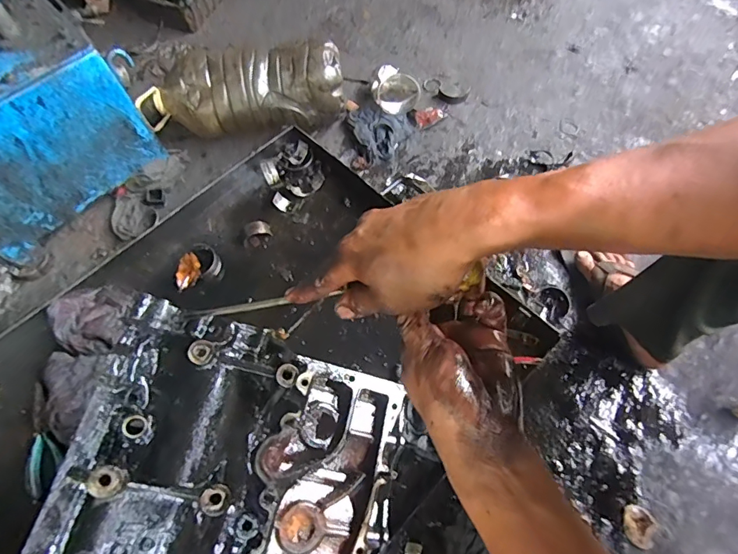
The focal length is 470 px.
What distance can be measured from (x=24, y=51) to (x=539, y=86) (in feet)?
3.307

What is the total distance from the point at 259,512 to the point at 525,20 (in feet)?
4.247

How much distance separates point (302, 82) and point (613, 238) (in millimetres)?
821

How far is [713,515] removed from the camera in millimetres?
685

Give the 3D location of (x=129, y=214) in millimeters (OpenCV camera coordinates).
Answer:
(-481, -127, 989)

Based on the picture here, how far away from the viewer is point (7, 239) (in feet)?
2.952

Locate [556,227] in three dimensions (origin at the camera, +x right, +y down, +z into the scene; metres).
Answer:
(0.103, -0.027, 0.249)

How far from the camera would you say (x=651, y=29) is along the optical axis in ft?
3.965

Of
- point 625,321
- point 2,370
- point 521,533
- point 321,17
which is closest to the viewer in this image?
point 521,533

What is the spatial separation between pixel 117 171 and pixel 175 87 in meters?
0.200

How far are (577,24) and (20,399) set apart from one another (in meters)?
1.472

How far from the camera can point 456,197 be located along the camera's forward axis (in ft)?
0.888

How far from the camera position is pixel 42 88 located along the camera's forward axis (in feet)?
2.510

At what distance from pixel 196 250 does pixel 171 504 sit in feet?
1.974

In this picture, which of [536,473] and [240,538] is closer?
[536,473]

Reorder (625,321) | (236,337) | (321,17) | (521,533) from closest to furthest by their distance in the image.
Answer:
(521,533) < (236,337) < (625,321) < (321,17)

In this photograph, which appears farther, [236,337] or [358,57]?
[358,57]

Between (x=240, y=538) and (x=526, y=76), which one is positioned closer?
(x=240, y=538)

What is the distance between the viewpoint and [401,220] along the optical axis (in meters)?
0.286

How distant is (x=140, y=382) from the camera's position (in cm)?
45.0

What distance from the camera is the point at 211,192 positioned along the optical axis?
101.6 centimetres

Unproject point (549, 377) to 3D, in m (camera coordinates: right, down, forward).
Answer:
(0.316, 0.174, 0.790)

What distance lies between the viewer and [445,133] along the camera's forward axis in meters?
1.050
